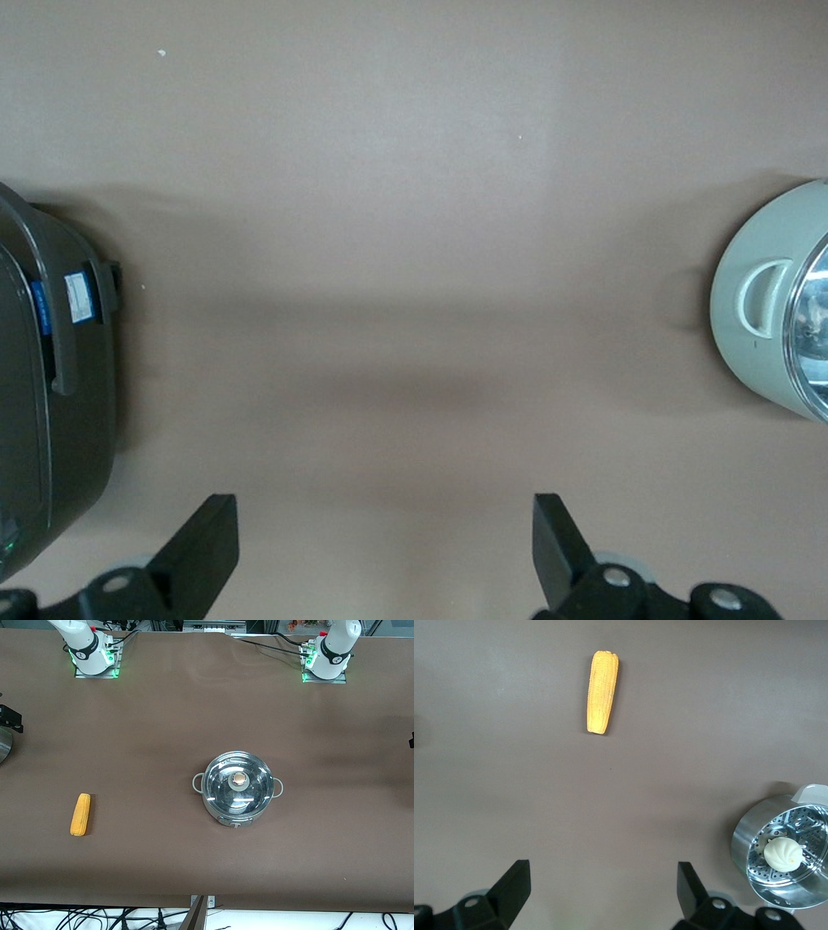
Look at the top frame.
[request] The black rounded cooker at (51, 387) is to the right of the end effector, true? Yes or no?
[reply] no
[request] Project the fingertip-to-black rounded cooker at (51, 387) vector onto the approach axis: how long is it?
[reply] The black rounded cooker at (51, 387): 26.2 centimetres.
